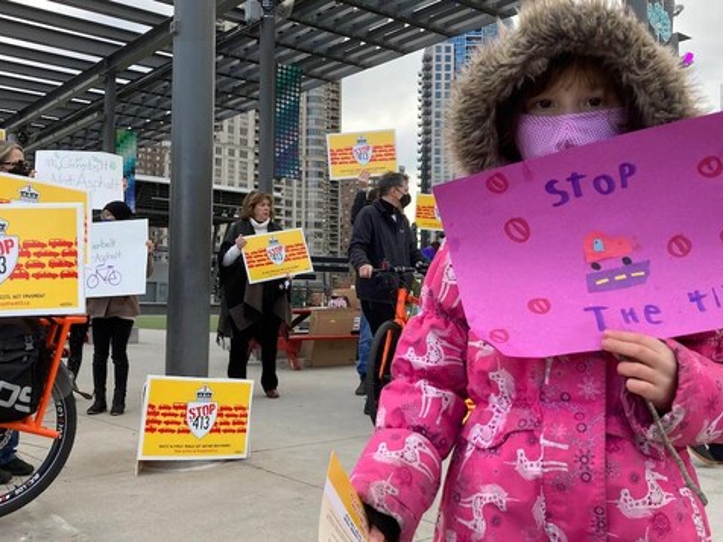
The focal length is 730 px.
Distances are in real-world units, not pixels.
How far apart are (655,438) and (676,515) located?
0.14m

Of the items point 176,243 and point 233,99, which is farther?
point 233,99

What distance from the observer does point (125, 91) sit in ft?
50.0

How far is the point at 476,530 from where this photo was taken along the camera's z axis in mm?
1247

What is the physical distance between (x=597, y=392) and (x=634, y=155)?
0.39 metres

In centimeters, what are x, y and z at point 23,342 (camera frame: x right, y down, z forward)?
(-159, 34, 341)

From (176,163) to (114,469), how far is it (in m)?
1.84

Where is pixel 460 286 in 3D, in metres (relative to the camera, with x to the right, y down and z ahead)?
(0.17, 0.03, 1.25)

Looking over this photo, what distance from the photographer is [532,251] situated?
1.22 metres

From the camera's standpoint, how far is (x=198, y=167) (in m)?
4.41

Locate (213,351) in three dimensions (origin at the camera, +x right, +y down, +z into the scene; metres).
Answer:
(-2.21, 1.20, 10.83)

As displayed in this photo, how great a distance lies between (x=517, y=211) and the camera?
48.5 inches

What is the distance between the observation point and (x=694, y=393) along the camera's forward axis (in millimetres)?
1111

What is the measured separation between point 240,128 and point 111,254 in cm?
3204

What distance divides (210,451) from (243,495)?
598mm

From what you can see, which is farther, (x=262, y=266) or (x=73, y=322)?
(x=262, y=266)

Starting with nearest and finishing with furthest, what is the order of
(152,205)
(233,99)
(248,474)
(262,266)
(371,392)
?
(248,474) < (371,392) < (262,266) < (233,99) < (152,205)

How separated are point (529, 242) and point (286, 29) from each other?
40.7 ft

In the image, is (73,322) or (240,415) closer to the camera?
(73,322)

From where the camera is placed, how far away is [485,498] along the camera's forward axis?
4.03 ft

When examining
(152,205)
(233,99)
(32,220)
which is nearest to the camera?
(32,220)

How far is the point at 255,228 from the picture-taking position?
6739 millimetres

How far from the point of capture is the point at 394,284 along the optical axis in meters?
5.86
